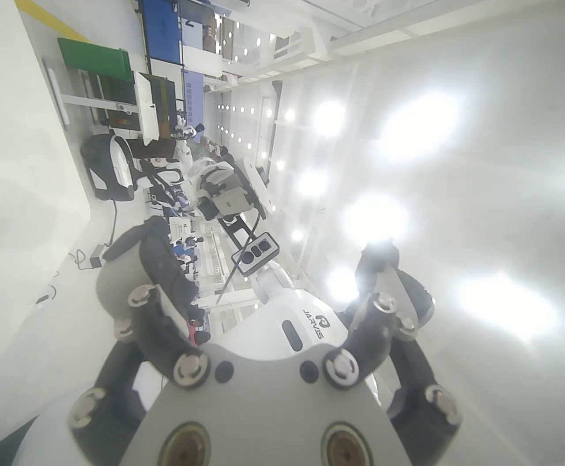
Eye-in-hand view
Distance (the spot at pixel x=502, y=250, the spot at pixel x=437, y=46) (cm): 508.2
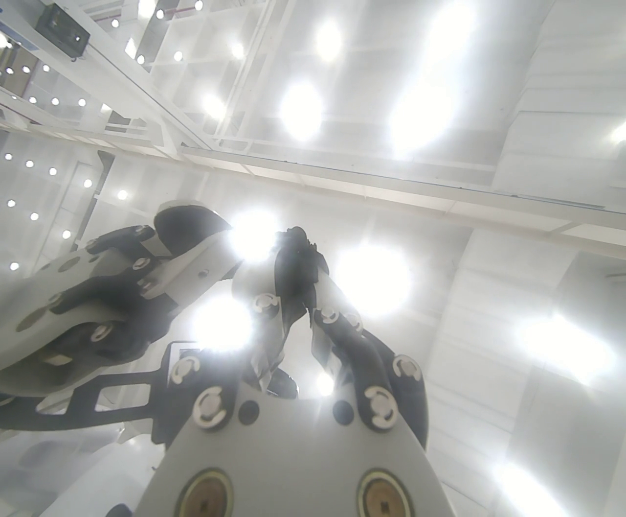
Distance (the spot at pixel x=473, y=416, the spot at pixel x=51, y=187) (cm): 1814.2
